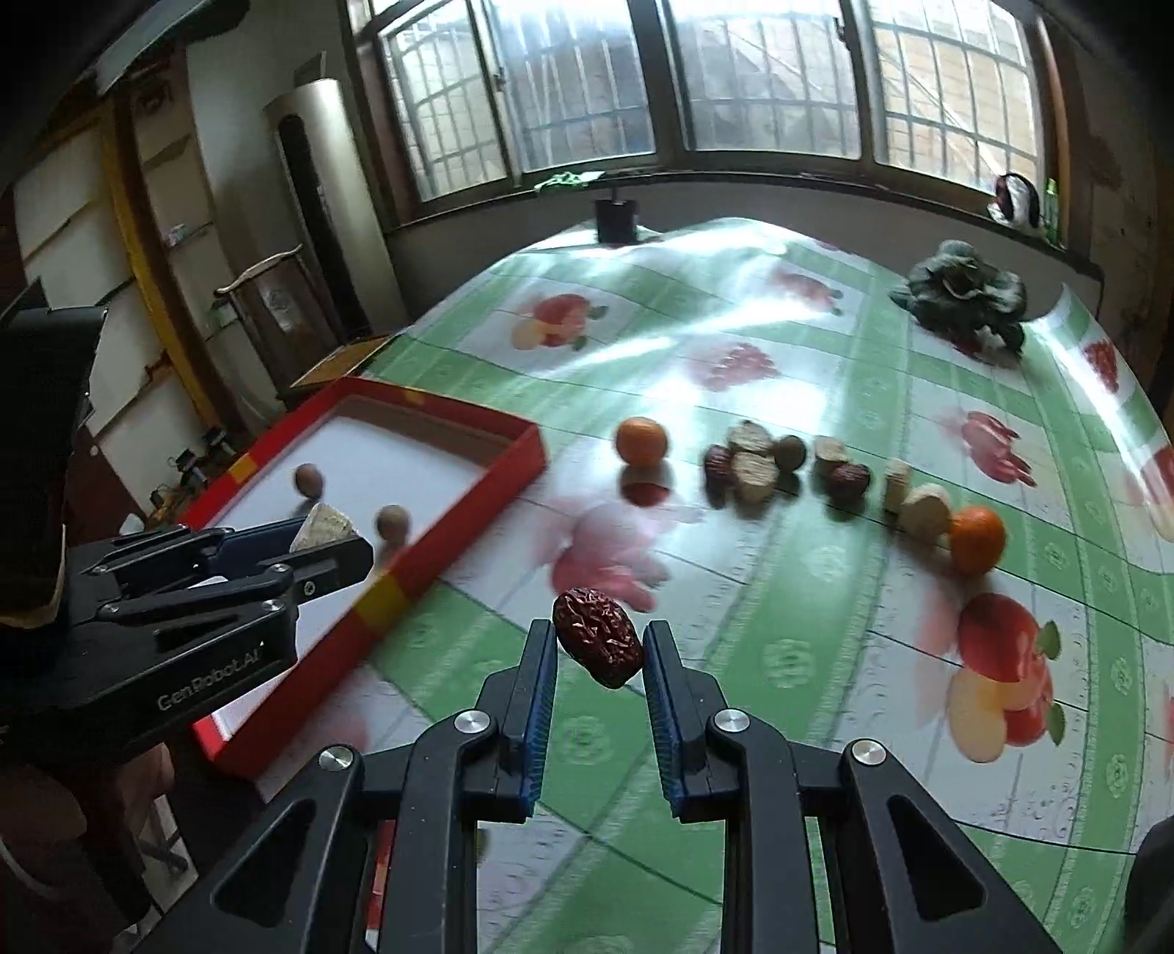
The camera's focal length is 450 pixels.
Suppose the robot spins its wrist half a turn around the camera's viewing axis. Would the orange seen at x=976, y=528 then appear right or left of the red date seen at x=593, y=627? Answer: left
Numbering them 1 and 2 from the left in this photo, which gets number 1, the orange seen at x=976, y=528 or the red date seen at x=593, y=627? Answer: the red date
